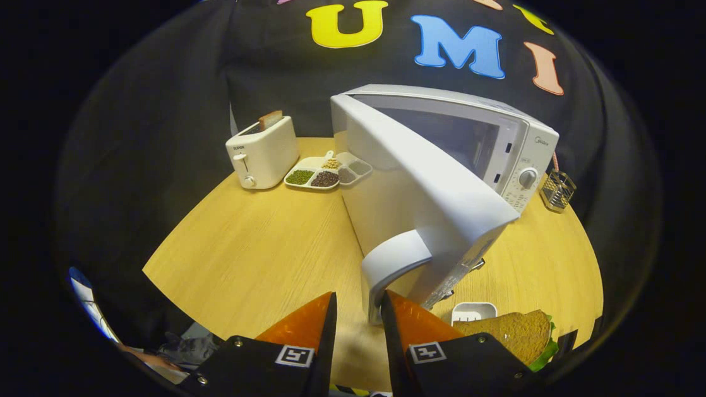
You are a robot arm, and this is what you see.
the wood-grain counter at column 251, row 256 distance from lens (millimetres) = 340
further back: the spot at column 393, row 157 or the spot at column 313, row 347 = spot at column 393, row 157
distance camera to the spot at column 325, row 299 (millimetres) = 123
